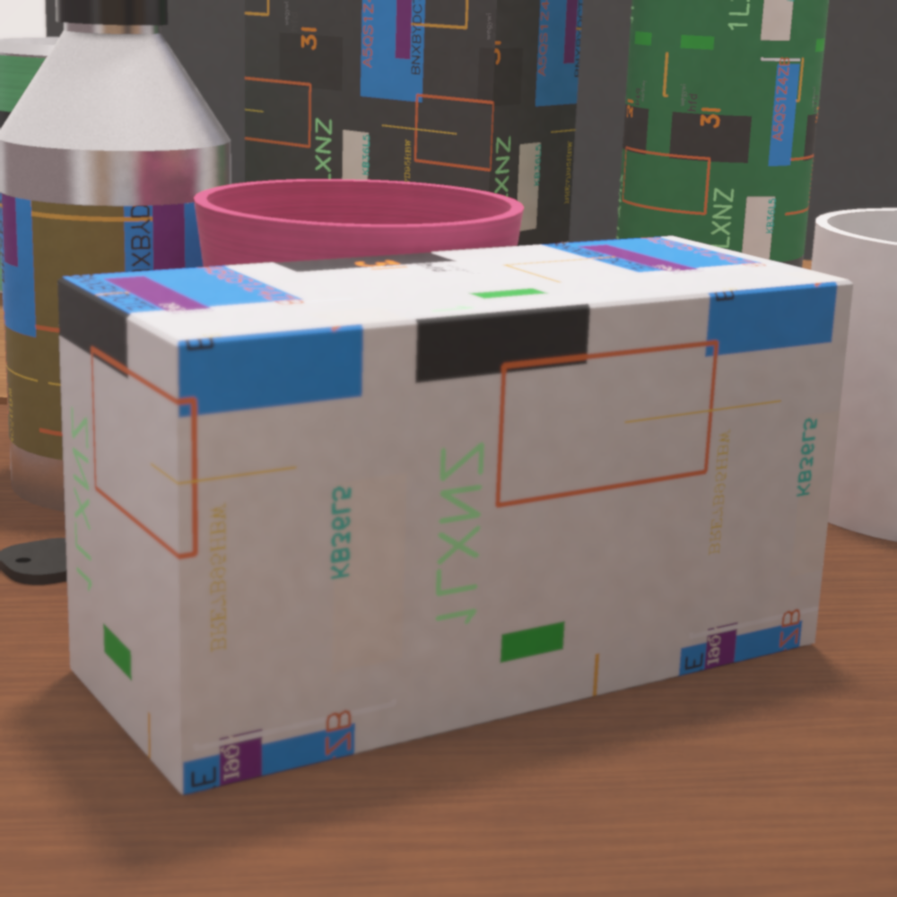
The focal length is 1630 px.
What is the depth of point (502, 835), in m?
0.29
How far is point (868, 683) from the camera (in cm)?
36.2
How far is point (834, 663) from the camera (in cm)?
37.3
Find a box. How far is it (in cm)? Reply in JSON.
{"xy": [436, 488], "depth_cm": 31.4}
